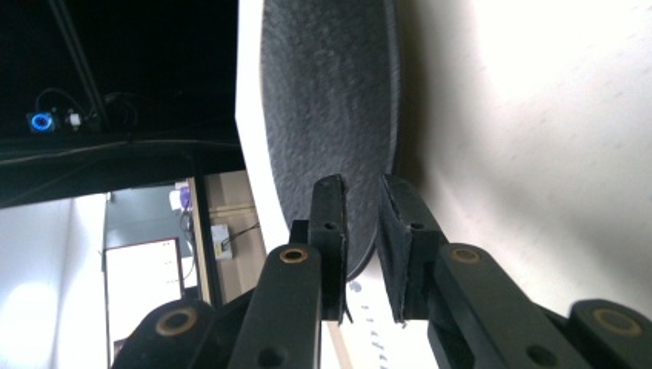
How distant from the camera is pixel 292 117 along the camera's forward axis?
242 millimetres

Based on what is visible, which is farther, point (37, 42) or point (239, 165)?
point (239, 165)

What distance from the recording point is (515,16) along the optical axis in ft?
0.30

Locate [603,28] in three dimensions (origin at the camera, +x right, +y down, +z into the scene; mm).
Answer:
(60, -34, 72)

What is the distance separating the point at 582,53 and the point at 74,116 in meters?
1.48

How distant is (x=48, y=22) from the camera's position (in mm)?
961

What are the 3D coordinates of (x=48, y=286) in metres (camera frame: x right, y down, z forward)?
(-2.540, 0.932, 3.022)

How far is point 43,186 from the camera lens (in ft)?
3.52

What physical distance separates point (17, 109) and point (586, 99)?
5.030 ft

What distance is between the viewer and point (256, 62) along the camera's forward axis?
0.41 meters

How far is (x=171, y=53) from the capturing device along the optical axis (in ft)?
4.04

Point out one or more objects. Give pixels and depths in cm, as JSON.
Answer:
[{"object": "plate", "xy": [331, 93], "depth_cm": 19.0}]

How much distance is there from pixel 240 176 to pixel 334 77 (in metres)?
1.71

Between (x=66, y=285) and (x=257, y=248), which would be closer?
(x=257, y=248)

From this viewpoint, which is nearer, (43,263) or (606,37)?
(606,37)

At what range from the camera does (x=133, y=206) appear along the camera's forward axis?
330.5 centimetres

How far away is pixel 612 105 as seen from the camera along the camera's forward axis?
0.07m

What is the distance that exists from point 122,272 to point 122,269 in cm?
1.5
